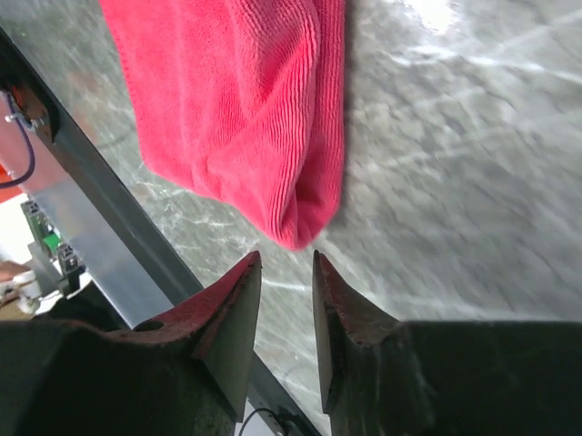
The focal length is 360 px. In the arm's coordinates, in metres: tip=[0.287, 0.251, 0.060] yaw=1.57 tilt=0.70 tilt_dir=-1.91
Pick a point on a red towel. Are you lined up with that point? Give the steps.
Red towel: pixel (203, 94)
Spot straight below the gripper: (328, 224)
Offset right in the image ≈ -0.079 m
Offset up in the image ≈ 0.044 m
Image right, in the arm's axes = (cos(yaw), sin(yaw)) = (cos(1.57), sin(1.57)) = (0.001, 1.000)
Image up, in the arm's axes = (-sin(yaw), cos(yaw)) = (-1.000, 0.001)
Move = offset right × image right + offset up × image up = -0.079 × (0.001, 1.000) + 0.044 × (-1.000, 0.001) = (-0.044, -0.079) m
Goal = tip + move = (0.287, 0.251) + (-0.044, -0.079) = (0.243, 0.172) m
Length of the move = √((-0.044)² + (-0.079)²) = 0.090 m
Lined up (within 0.02 m)? 0.090 ≥ 0.02, so no
